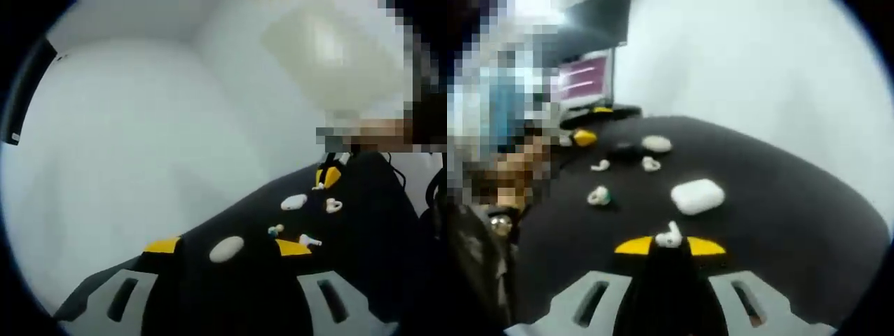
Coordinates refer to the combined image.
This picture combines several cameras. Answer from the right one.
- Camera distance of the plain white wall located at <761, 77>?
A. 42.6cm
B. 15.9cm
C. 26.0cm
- A
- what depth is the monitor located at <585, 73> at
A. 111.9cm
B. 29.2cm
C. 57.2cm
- C
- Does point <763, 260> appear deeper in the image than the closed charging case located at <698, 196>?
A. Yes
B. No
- B
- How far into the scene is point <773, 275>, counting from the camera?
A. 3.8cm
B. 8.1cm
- B
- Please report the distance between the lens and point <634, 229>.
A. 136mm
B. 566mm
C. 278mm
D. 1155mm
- A
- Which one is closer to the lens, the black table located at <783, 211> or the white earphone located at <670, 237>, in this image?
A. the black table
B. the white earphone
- B
